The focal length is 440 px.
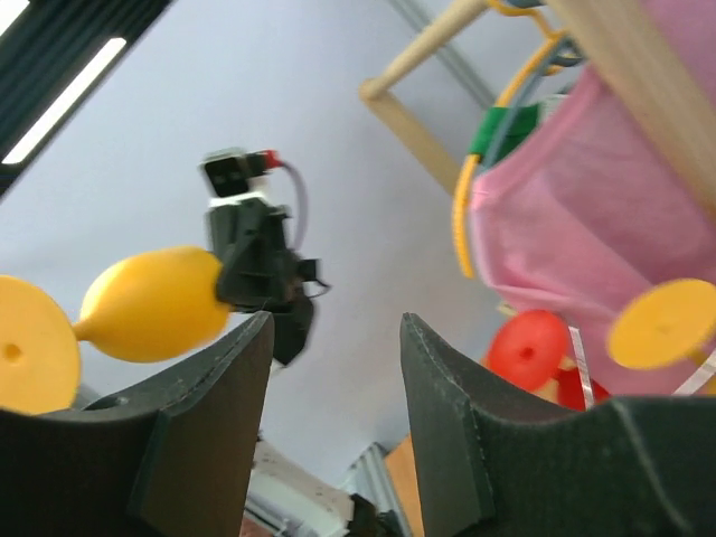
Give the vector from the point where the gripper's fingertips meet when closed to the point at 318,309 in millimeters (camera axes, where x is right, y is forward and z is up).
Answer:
(-73, 803, -76)

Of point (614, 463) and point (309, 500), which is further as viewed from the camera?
point (309, 500)

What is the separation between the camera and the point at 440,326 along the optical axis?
3.321 feet

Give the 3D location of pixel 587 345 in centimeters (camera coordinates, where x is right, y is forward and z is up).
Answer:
(19.4, 36.0, -6.6)

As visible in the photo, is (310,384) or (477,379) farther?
(310,384)

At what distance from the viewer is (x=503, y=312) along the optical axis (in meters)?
0.942

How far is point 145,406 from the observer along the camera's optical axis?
70 mm

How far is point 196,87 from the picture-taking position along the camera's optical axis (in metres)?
0.822

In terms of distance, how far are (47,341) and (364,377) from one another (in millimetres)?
861

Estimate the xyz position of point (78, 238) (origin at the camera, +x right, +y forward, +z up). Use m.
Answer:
(-0.538, 0.841, 0.052)

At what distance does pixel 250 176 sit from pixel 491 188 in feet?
0.763

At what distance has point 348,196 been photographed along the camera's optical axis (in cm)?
91.6

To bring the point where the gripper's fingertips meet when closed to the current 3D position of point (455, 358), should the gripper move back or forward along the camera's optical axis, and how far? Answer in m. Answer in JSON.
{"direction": "back", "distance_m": 0.048}

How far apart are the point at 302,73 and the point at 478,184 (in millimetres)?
620

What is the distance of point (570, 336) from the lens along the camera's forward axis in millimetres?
339

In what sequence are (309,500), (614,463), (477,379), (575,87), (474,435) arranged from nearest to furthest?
(614,463) → (474,435) → (477,379) → (575,87) → (309,500)

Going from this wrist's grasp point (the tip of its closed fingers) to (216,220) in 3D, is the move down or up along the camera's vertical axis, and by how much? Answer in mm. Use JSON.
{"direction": "up", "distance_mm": 61}

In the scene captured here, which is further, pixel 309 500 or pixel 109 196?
pixel 109 196

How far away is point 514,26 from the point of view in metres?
0.705

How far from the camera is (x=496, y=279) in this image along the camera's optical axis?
365mm

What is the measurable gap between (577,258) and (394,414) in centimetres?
76.1

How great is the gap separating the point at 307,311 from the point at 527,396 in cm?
46.2

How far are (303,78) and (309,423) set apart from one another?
2.453 ft

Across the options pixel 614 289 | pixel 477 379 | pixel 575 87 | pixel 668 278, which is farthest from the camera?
pixel 668 278

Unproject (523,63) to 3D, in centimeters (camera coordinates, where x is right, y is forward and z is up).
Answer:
(29.5, 75.7, 35.5)

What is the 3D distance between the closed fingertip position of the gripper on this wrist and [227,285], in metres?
0.209

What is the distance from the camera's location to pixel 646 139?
0.363 m
